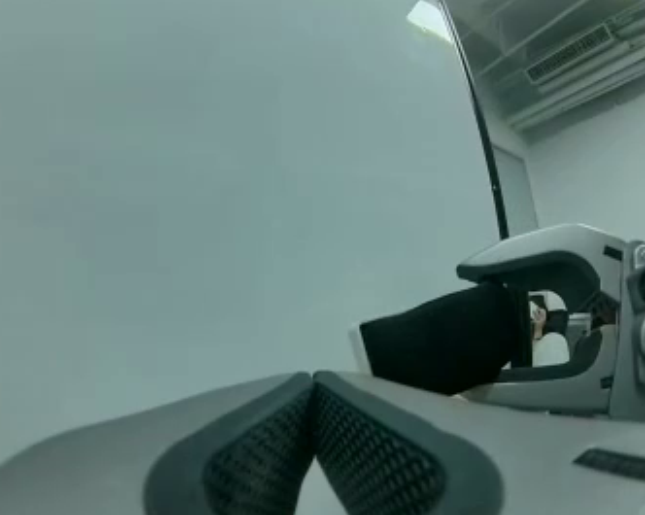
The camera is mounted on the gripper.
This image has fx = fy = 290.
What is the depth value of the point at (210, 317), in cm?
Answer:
approx. 18.7 centimetres
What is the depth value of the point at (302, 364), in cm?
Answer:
approx. 21.0 centimetres
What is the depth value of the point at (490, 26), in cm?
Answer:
approx. 208.6 centimetres
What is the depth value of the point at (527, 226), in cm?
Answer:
approx. 264.2 centimetres
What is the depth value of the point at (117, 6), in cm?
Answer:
approx. 16.8 centimetres
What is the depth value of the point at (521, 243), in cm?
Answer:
approx. 17.4 centimetres
